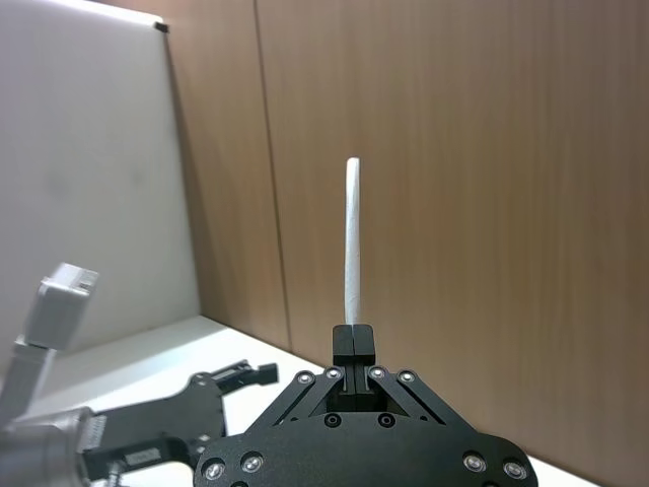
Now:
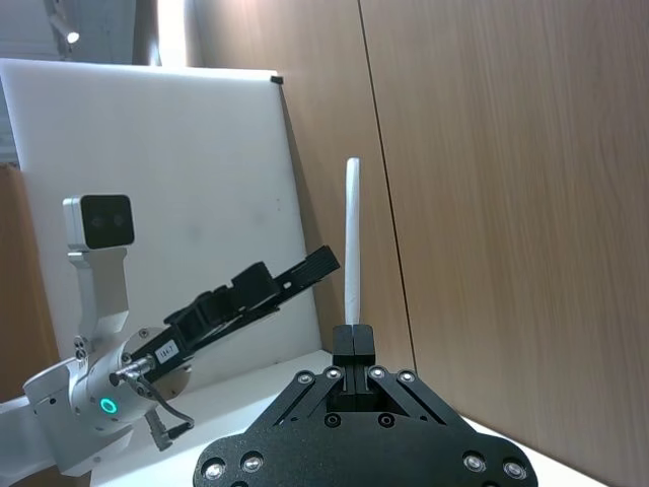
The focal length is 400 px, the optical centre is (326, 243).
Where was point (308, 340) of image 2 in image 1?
[186, 306]
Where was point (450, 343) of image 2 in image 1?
[321, 306]
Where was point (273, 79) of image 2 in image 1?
[157, 26]
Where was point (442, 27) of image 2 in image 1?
[327, 1]
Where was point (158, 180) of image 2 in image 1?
[9, 122]
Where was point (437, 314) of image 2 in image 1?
[311, 279]
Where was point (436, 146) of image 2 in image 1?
[316, 117]
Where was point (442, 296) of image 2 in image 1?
[316, 262]
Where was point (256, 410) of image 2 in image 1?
[124, 377]
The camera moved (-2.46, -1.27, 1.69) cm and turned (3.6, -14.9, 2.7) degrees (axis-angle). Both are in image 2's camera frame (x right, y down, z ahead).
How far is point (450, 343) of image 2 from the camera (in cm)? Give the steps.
In image 1: (321, 306)
Lens distortion: small
Without the rotation = (321, 306) rotated by (-3.6, 14.9, -2.7) degrees = (431, 332)
Disparity in x = 431 - 450 = -19 px
Pixels from centre = 431 - 326 = 105 px
Depth = (focal length * move right - pixels from centre * move ahead) / disparity = (400 * (-2.46) - 105 * 1.69) / (-19) = (-984 - 177.45) / (-19) = -1161.45 / (-19) = 61.1 cm
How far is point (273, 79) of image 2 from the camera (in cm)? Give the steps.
In image 1: (157, 26)
Lens distortion: small
Without the rotation = (157, 26) rotated by (-3.6, 14.9, -2.7) degrees = (265, 76)
Disparity in x = 265 - 273 = -8 px, too small to triangulate
Depth by eye ~ 93.0 cm
